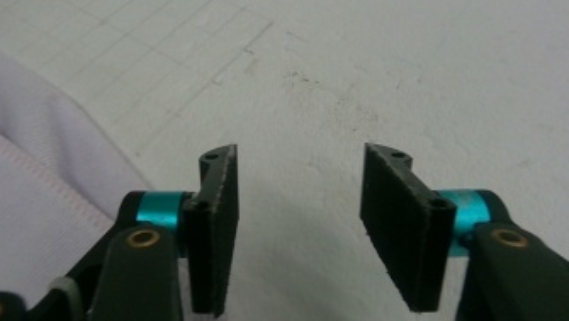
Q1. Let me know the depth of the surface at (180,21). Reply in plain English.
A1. The z-distance from the camera to the surface at (180,21) is 0.190 m.

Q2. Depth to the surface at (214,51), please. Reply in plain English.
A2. The scene depth at the surface at (214,51) is 0.177 m.

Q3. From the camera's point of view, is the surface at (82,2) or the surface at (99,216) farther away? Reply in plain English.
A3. Depth comparison of the surface at (99,216) and the surface at (82,2): the farther is the surface at (82,2).

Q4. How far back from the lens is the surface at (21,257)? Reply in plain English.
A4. In this image, the depth of the surface at (21,257) is roughly 0.125 m.

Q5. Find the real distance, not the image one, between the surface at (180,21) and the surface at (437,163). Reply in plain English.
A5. A string stretched from the surface at (180,21) to the surface at (437,163) would measure 0.142 m.

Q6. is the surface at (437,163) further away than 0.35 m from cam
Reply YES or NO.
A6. NO

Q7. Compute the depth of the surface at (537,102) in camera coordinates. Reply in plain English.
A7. The distance between the camera and the surface at (537,102) comes out to 0.157 m.

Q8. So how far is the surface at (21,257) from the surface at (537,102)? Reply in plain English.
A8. distance from the surface at (21,257) to the surface at (537,102) is roughly 0.208 m

